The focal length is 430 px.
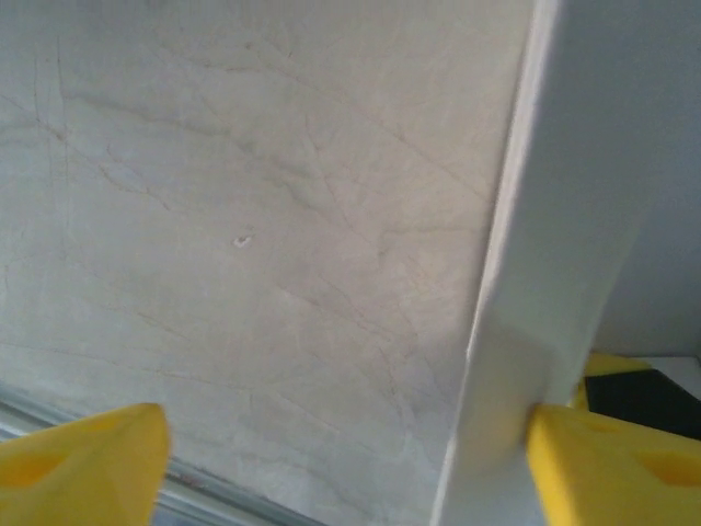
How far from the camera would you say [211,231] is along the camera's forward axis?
21.1 centimetres

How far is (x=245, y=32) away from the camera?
0.552 ft

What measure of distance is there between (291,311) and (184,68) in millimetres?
132

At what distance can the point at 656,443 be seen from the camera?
72 mm

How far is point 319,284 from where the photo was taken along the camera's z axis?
0.235m

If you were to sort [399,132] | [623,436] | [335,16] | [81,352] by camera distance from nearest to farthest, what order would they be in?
[623,436], [335,16], [399,132], [81,352]

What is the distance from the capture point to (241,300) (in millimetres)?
235

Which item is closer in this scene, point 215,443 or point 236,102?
point 236,102

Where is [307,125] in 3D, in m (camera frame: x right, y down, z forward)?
(-0.016, -0.061, 0.190)

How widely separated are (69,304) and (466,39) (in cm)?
23.0

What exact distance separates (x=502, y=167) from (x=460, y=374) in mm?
142

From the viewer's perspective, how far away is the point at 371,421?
30.1cm

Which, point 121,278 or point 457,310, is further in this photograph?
point 457,310

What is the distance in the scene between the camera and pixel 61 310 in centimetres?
22.4

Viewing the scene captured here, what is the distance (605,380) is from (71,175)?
10.57 inches

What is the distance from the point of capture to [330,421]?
0.969 feet

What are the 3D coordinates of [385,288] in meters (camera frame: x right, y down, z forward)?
(0.023, 0.014, 0.241)
